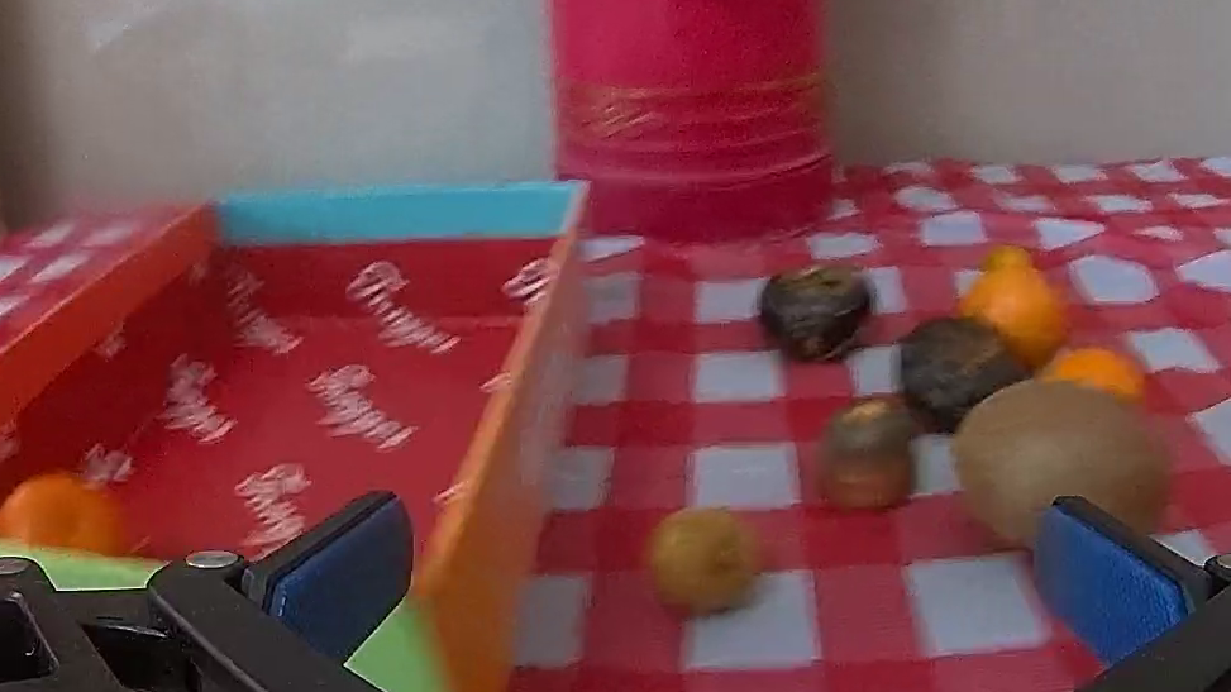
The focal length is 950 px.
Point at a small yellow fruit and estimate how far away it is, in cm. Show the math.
Location: (705, 561)
Edges: (648, 566), (760, 558)
Size in the image = √((760 − 648)² + (566 − 558)²) = 112 px
True size ≈ 2.7 cm
Distance = focal length × true size ÷ size in the image = 950 × 2.7 ÷ 112 = 22.9 cm
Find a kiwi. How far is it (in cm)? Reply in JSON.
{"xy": [1059, 458], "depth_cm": 22.1}
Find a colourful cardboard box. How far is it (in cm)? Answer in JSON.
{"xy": [501, 414], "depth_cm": 20.2}
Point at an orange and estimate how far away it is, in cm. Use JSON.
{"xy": [57, 514], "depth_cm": 19.1}
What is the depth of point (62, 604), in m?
0.074
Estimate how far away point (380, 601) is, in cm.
12.2
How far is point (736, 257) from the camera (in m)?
0.433
